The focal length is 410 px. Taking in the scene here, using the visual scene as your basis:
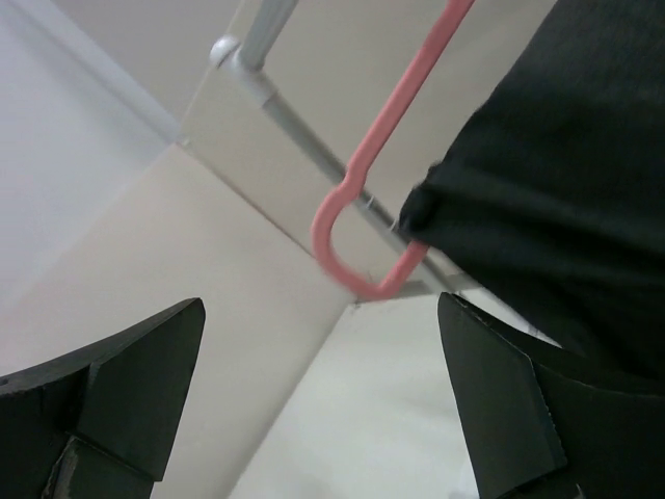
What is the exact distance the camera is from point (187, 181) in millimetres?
923

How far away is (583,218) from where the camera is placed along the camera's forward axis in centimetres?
20.5

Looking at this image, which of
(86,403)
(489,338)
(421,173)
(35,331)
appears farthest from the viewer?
(35,331)

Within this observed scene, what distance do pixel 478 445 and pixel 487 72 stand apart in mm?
441

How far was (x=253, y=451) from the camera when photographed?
86.3 cm

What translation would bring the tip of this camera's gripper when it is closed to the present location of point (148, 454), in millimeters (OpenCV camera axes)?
(-43, 33, -44)

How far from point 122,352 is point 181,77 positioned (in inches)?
31.03

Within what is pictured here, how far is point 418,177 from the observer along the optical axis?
628 millimetres

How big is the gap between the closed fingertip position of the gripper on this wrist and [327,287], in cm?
89.9

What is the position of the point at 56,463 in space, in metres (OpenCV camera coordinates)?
(-0.049, 0.037, 0.072)

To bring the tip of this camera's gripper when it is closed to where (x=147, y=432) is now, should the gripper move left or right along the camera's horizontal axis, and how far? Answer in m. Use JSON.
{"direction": "left", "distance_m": 0.043}

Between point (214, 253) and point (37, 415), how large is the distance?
887 millimetres

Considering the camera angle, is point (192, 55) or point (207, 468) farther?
point (207, 468)

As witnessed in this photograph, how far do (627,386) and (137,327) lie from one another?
11.3cm

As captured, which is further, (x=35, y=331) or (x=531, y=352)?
(x=35, y=331)

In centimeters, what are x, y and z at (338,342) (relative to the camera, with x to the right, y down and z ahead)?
(0.8, 20.1, 92.1)

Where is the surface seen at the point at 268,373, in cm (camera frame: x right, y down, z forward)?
(-15.1, 27.8, 94.1)

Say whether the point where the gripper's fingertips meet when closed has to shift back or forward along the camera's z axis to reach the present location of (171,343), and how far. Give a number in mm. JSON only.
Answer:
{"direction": "back", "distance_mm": 28}

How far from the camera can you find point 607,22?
212 millimetres

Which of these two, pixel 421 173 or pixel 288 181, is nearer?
pixel 421 173

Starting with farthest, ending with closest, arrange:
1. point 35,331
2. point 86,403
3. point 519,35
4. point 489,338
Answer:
point 35,331 > point 519,35 > point 489,338 > point 86,403

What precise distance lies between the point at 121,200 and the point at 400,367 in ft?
2.148

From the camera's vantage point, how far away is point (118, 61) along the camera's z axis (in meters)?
0.828

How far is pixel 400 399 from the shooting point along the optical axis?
0.624 metres

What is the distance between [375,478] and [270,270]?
1.797 ft

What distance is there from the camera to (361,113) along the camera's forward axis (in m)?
0.593

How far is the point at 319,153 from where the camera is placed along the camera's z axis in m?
0.385
